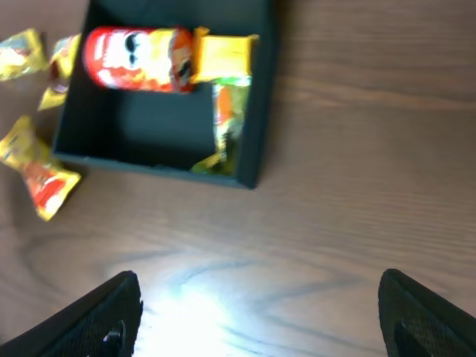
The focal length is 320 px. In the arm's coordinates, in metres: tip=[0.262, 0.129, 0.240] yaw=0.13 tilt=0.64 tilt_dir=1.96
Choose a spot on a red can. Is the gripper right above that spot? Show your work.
Red can: pixel (137, 59)
Going straight down, the gripper lands at: (300, 255)
Offset right in the picture ≈ -0.158 m
Offset up in the picture ≈ 0.197 m
Picture right, in the arm's axes = (cos(yaw), sin(yaw)) = (cos(0.13), sin(0.13)) = (0.992, 0.130)
Picture up, in the arm's axes = (-sin(yaw), cos(yaw)) = (-0.130, 0.992)
Move = offset right · picture right + offset up · picture up = -0.158 · (0.992, 0.130) + 0.197 · (-0.130, 0.992) = (-0.182, 0.175) m
Target = tip + move = (0.262, 0.129) + (-0.182, 0.175) = (0.080, 0.304) m
Distance to move = √((-0.182)² + 0.175²) = 0.252 m
Lined up (within 0.02 m)? 0.252 ≥ 0.02, so no
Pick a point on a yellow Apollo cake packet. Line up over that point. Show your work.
Yellow Apollo cake packet: pixel (21, 150)
Going straight down, the gripper lands at: (300, 255)
Offset right in the picture ≈ -0.326 m
Offset up in the picture ≈ 0.119 m
Picture right, in the arm's axes = (cos(yaw), sin(yaw)) = (cos(0.13), sin(0.13)) = (0.992, 0.130)
Picture up, in the arm's axes = (-sin(yaw), cos(yaw)) = (-0.130, 0.992)
Move = offset right · picture right + offset up · picture up = -0.326 · (0.992, 0.130) + 0.119 · (-0.130, 0.992) = (-0.339, 0.076) m
Target = tip + move = (0.262, 0.129) + (-0.339, 0.076) = (-0.077, 0.205) m
Distance to move = √((-0.339)² + 0.076²) = 0.347 m
Lined up already (within 0.02 m)? 0.347 ≥ 0.02, so no
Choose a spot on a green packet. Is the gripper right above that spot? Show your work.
Green packet: pixel (230, 97)
Going straight down, the gripper lands at: (300, 255)
Offset right in the picture ≈ -0.068 m
Offset up in the picture ≈ 0.164 m
Picture right, in the arm's axes = (cos(yaw), sin(yaw)) = (cos(0.13), sin(0.13)) = (0.992, 0.130)
Picture up, in the arm's axes = (-sin(yaw), cos(yaw)) = (-0.130, 0.992)
Move = offset right · picture right + offset up · picture up = -0.068 · (0.992, 0.130) + 0.164 · (-0.130, 0.992) = (-0.089, 0.154) m
Target = tip + move = (0.262, 0.129) + (-0.089, 0.154) = (0.173, 0.283) m
Distance to move = √((-0.089)² + 0.154²) = 0.178 m
Lined up (within 0.02 m)? 0.178 ≥ 0.02, so no
